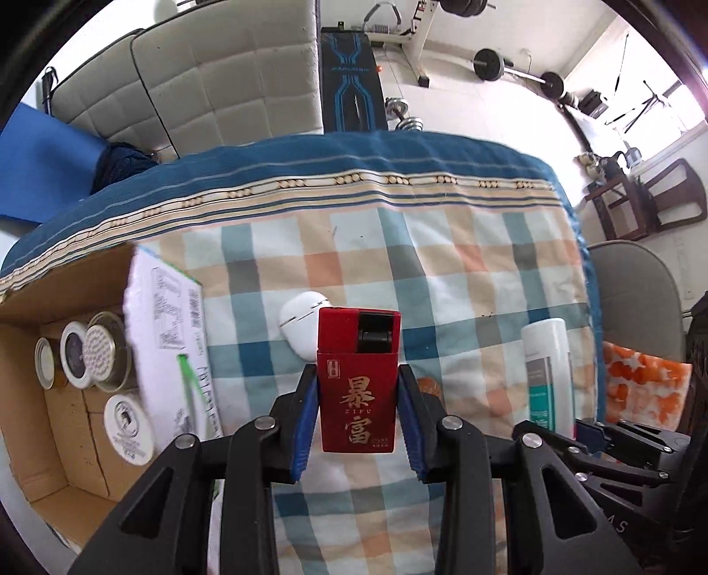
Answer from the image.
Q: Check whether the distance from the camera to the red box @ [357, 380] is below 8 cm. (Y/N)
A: N
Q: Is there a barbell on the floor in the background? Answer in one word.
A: Yes
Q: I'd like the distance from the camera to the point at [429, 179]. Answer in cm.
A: 25.6 cm
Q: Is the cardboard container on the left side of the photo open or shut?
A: The cardboard container is open.
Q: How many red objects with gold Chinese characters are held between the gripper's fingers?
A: There is one such object between the gripper's fingers.
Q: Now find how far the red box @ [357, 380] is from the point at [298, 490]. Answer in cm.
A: 17.8 cm
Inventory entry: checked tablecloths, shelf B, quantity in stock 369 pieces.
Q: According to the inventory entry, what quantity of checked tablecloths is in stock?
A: The entry lists 369 pieces in stock.
